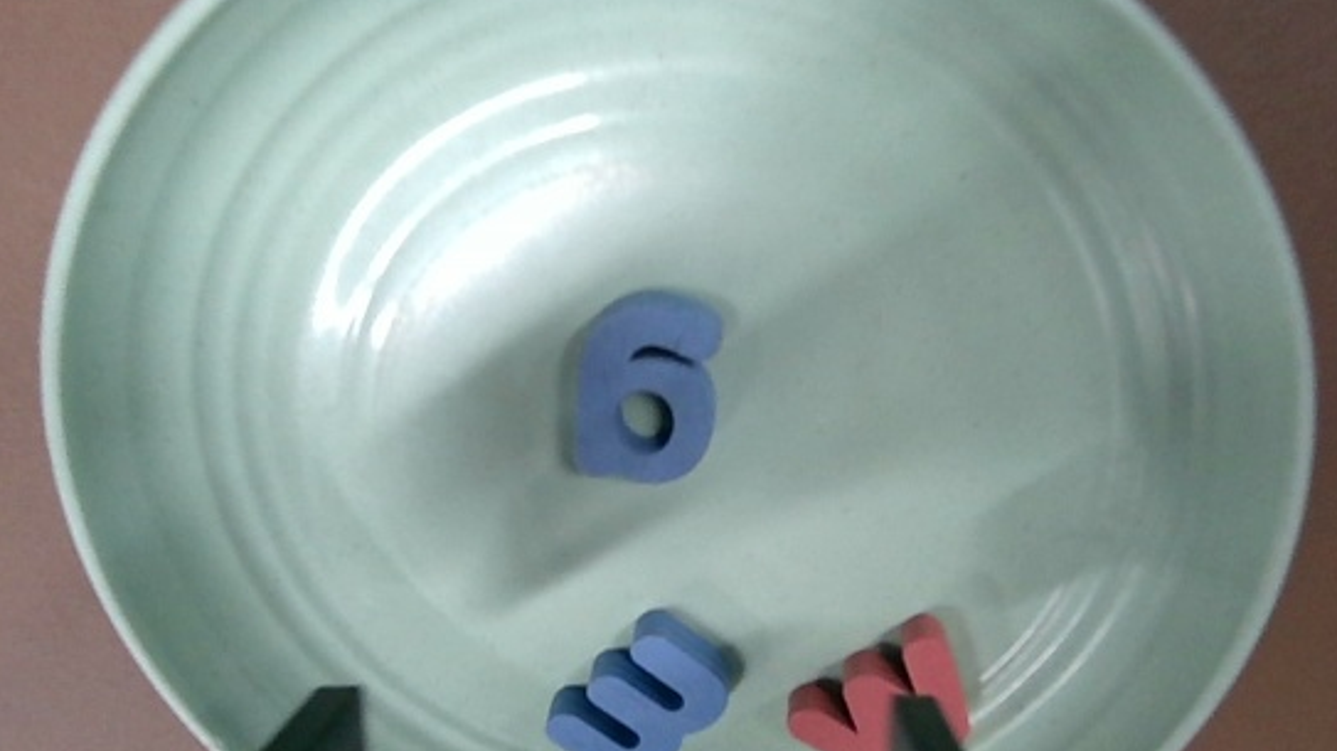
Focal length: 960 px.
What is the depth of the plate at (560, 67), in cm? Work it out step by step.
True size ≈ 19.2 cm
Opposite edges: (124, 634), (1224, 114)
Size in the image = √((1224 − 124)² + (634 − 114)²) = 1217 px
Depth = focal length × true size ÷ size in the image = 960 × 19.2 ÷ 1217 = 15.1 cm
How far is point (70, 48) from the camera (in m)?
0.156
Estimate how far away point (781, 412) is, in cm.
16.8
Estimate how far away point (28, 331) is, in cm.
17.7
